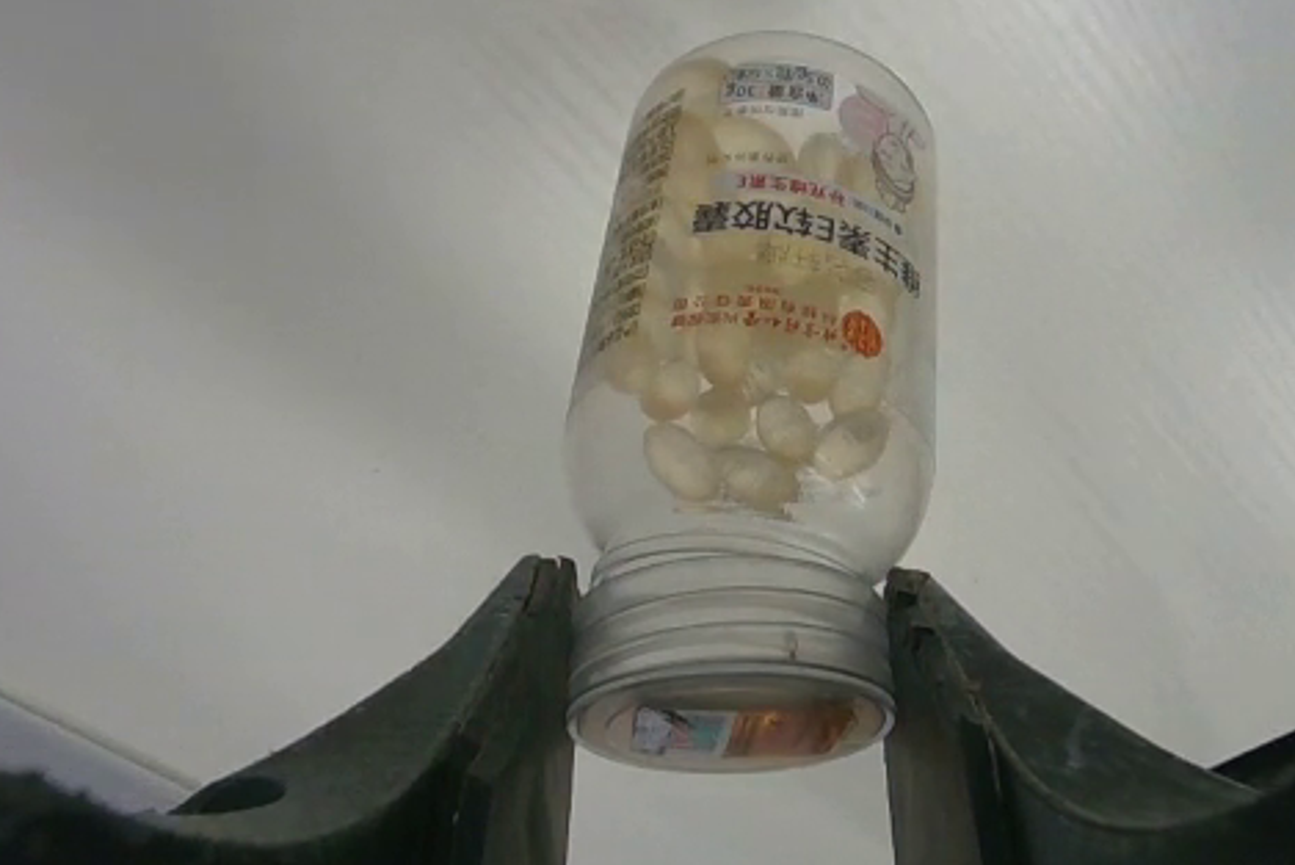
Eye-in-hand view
How long is the vial near (749, 404) physically? 10.3 centimetres
Does the vial near (749, 404) fit in 2.1 centimetres of space side to side? Nope
Tell me the distance from the camera to the vial near (749, 404). 12.8 centimetres
